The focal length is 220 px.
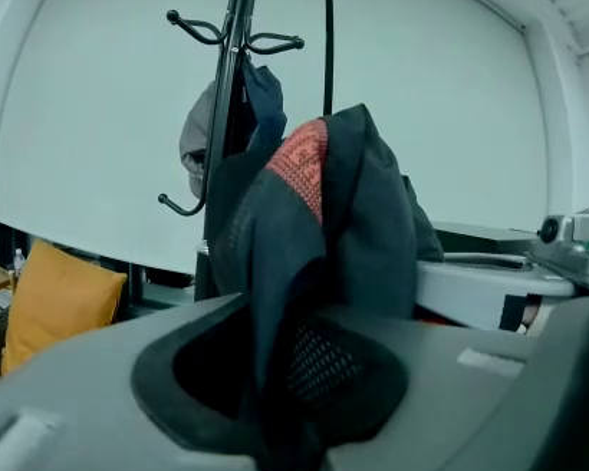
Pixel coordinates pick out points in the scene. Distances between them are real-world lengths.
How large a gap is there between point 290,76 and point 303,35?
0.213 meters

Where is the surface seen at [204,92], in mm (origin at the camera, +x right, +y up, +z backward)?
(-181, 291, -356)

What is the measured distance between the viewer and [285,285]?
0.081 meters

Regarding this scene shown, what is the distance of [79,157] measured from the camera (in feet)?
1.905

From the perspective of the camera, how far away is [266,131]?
315 mm

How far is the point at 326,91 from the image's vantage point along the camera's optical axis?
0.700m

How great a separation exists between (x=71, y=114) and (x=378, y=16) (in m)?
1.473

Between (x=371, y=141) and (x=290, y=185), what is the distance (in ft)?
0.167

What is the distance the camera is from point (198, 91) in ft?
2.034

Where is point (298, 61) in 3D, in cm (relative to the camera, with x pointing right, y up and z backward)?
(3.4, 65.7, -65.9)

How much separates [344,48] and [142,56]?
0.839 meters

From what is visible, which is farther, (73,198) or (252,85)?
(73,198)

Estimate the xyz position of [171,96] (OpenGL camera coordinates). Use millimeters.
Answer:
(-447, 500, -605)

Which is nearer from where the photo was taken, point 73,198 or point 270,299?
point 270,299

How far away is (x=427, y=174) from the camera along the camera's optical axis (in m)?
0.829

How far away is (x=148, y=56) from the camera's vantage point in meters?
0.547

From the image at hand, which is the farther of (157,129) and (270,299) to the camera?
(157,129)

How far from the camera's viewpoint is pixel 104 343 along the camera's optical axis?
0.046 metres

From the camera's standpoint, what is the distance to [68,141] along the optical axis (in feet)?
1.817

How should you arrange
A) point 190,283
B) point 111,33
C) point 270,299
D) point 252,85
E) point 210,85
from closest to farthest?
point 270,299 < point 252,85 < point 210,85 < point 111,33 < point 190,283

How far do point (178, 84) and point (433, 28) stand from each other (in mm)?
1276

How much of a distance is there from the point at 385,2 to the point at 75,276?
170.7 centimetres

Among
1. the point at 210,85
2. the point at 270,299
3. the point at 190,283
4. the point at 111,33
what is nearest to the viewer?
the point at 270,299
